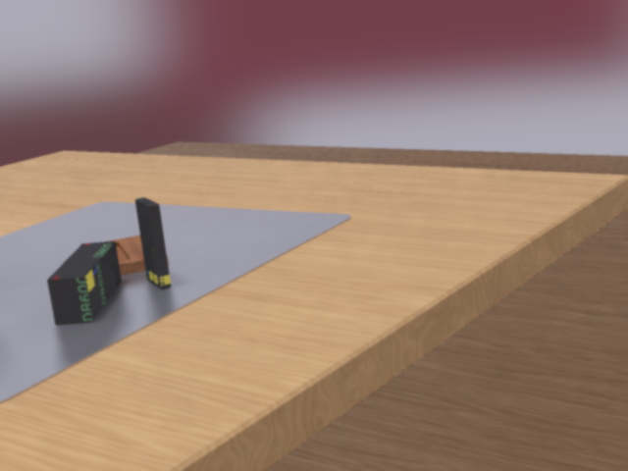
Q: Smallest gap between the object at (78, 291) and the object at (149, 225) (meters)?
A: 0.017
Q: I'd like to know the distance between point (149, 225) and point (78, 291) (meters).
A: 0.068
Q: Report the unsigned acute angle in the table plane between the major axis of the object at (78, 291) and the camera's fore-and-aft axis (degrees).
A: 3
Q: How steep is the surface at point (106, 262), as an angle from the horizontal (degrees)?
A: 90
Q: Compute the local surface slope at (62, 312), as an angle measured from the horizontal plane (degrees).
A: 90
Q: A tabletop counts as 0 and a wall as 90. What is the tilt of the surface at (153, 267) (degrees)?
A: 89
